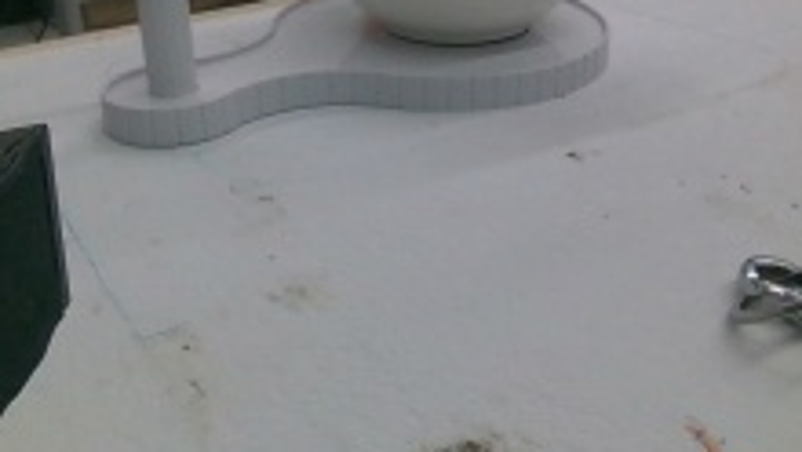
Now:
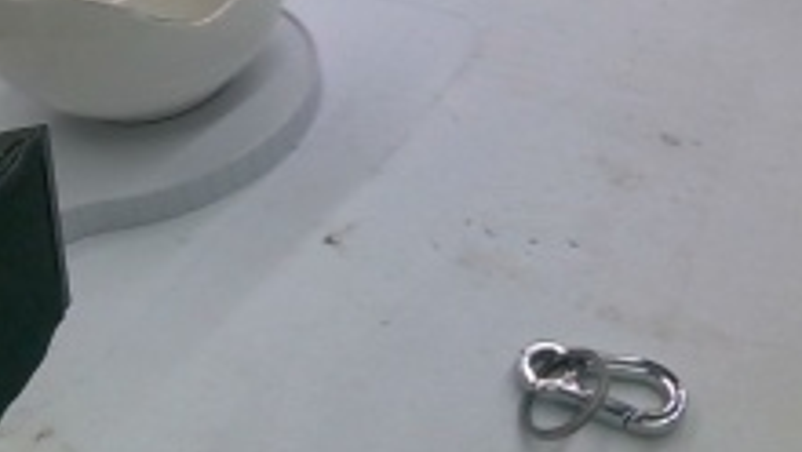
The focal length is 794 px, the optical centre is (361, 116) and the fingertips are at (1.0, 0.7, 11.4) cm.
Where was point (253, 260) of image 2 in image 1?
[492, 151]
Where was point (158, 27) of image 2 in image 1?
out of view
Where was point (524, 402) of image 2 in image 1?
[739, 304]
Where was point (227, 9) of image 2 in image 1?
out of view
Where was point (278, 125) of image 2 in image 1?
[553, 65]
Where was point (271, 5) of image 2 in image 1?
out of view
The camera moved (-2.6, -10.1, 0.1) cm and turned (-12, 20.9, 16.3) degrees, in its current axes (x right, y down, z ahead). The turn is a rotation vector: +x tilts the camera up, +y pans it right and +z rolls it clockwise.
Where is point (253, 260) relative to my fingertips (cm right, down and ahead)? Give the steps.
Match in image 1: (492, 151)
Lens distortion: small
Without the rotation = (492, 151) rotated by (12, -20.9, -16.3) degrees = (182, -14)
Parallax in y = -14 - 260 = -274 px
Pixels from centre = -14 - 116 = -130 px
Depth = (focal length * move down - pixels from centre * move ahead) / parallax = (794 * (-10.1) - (-130) * 0.1) / (-274) = (-8019.4 - (-13)) / (-274) = -8006.4 / (-274) = 29.2 cm
Right of the camera = (x - centre x) * depth / focal length = (253 - 361) * 29.2 / 794 = -4.0 cm
Down from the camera = (y - centre y) * depth / focal length = (260 - 116) * 29.2 / 794 = 5.3 cm
From the fingertips = (right, down, depth) - fingertips = (-4.0, 5.3, 29.2) - (1.0, 0.7, 11.4) = (-5.0, 4.6, 17.8) cm
If I closed now, would that point be between the fingertips? no
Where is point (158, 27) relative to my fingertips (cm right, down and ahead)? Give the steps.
Match in image 1: out of view, so can't triangulate
Estimated depth ≈ 28.7 cm
Right of the camera = (x - centre x) * depth / focal length = (158 - 361) * 28.7 / 794 = -7.3 cm
Down from the camera = (y - centre y) * depth / focal length = (27 - 116) * 28.7 / 794 = -3.2 cm
From the fingertips = (right, down, depth) - fingertips = (-7.3, -3.2, 28.7) - (1.0, 0.7, 11.4) = (-8.3, -3.9, 17.3) cm
If I closed now, would that point be between the fingertips? no
